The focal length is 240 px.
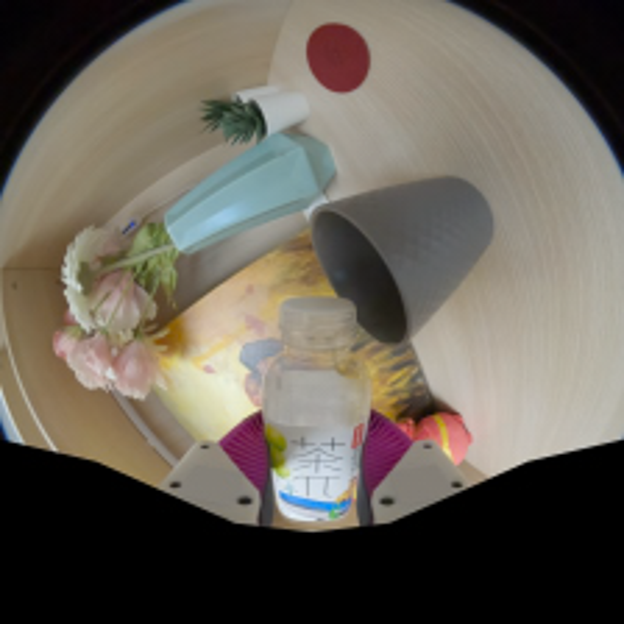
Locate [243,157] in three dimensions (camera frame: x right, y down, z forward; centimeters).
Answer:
(-7.6, -16.9, 22.1)

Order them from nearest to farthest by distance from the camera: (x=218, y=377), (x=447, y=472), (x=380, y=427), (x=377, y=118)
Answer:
(x=447, y=472) < (x=380, y=427) < (x=377, y=118) < (x=218, y=377)

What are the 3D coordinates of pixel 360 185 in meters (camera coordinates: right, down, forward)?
(0.053, -0.140, 0.242)

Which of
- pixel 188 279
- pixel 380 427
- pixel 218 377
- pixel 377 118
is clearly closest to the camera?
pixel 380 427

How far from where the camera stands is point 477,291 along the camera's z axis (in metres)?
0.176

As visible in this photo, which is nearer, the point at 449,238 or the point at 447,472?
the point at 447,472

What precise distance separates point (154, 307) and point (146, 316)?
0.054 feet

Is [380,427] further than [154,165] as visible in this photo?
No

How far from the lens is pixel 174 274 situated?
24.2 cm

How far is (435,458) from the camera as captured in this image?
3.17 inches

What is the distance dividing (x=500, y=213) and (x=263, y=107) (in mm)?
238

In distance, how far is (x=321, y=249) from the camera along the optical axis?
0.515ft

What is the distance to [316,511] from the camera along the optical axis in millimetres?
108

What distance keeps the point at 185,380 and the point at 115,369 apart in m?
0.133

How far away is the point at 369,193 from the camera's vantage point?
11.2 centimetres

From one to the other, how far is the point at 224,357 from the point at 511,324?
1.112ft

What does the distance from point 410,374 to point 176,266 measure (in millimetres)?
408

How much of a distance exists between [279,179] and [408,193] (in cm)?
15.6

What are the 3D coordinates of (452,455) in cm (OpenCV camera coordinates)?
(21.3, 21.9, 27.3)

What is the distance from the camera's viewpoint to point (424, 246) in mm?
96

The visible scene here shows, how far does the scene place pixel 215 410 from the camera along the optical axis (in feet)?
1.113

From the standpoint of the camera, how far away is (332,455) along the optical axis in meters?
0.101

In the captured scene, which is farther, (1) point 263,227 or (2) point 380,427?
(1) point 263,227
